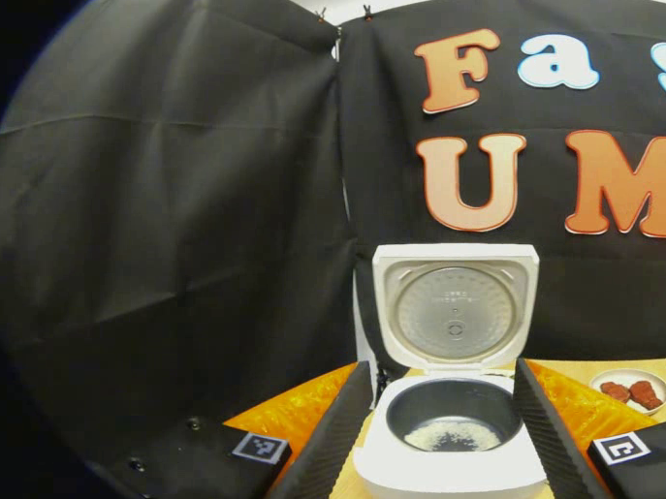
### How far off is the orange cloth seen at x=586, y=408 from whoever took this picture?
7.1 cm.

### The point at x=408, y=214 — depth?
99.1 cm, roughly.

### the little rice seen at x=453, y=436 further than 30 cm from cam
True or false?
true

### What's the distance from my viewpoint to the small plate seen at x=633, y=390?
The camera is 36.9 cm from the small plate seen at x=633, y=390.

